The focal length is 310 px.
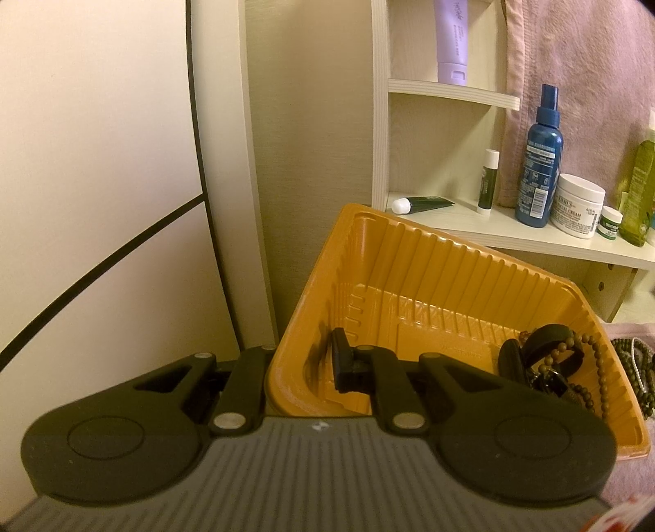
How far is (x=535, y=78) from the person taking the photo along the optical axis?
9.16 inches

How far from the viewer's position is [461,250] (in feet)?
0.815

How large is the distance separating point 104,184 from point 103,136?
0.046 meters

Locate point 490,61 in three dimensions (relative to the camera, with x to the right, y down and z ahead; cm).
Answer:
(19.0, -23.4, 25.5)

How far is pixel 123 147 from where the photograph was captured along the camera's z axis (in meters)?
0.230

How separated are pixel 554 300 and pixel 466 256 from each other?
11.0 centimetres

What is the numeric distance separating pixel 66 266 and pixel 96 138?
0.116m

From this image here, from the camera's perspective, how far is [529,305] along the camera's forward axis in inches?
9.70

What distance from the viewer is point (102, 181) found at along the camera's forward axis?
8.55 inches

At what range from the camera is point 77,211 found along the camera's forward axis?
0.197 m

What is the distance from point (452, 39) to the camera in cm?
23.1

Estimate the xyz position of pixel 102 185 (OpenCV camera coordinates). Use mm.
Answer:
(-208, -72, 218)

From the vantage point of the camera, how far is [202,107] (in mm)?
326

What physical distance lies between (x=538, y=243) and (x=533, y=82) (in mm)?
186

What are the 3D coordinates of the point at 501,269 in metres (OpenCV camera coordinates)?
(0.160, 0.006, 0.245)

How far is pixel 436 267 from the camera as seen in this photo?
25.9cm
